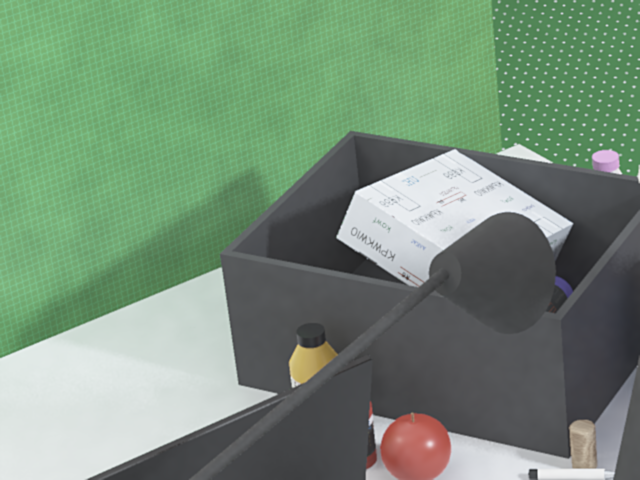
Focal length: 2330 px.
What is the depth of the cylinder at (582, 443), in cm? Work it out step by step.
Physical size ≈ 5.0 cm
Opposite edges: (582, 420), (584, 468)
Size in the image = √((584 - 582)² + (468 - 420)²) = 48 px
Depth = focal length · physical size / size in the image = 2330 · 5.0 / 48 = 242.7 cm
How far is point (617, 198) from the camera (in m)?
2.577
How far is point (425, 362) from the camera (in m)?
2.438
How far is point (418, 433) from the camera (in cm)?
236.2
